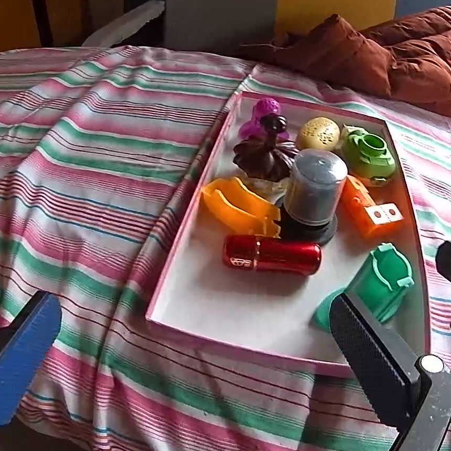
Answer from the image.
What's the depth to the striped bedspread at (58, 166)? Give it in inches.
13.4 inches
From this photo, how wide is the red metallic canister? Give it in inches.
0.9 inches
Looking at this photo, what's the depth of the brown quilt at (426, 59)? Give it in inches.
16.9 inches
How far into the scene is the red metallic canister, counting from the camera? Give it in inches.
8.7 inches
